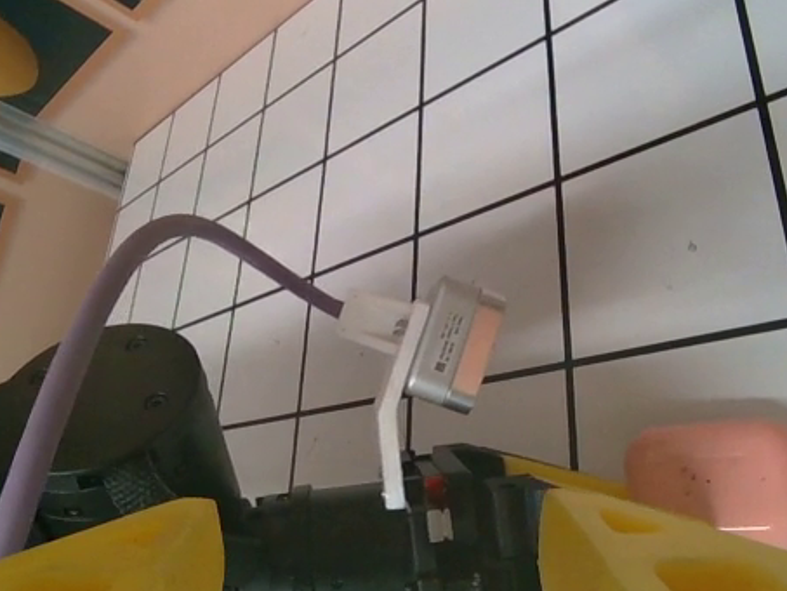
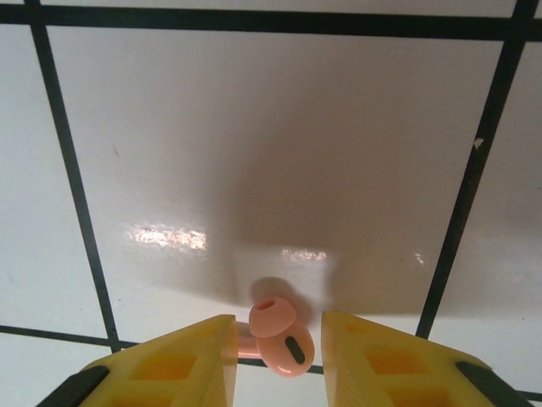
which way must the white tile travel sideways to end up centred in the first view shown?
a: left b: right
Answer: a
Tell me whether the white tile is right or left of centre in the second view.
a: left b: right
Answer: a
